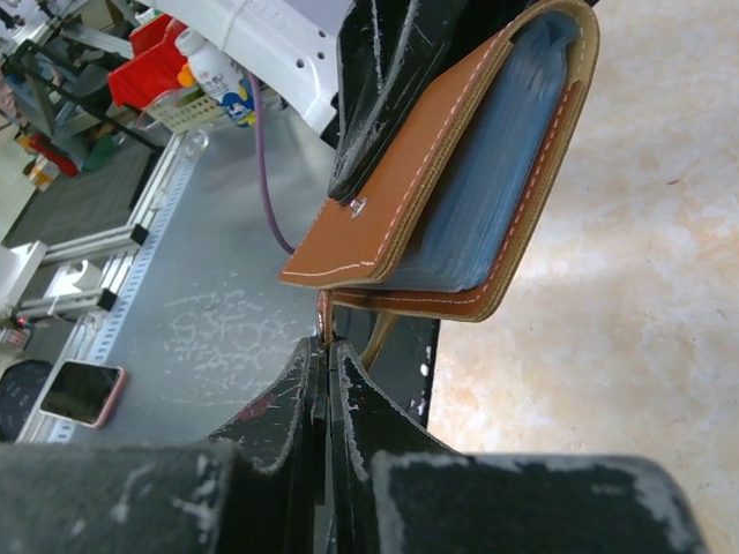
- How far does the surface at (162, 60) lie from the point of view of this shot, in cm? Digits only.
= 76.3
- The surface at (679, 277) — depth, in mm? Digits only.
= 371
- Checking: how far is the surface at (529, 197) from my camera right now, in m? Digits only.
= 0.108
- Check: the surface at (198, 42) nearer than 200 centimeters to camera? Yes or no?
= yes
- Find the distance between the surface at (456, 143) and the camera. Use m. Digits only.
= 0.109
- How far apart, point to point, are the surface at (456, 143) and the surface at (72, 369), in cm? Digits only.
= 72.6
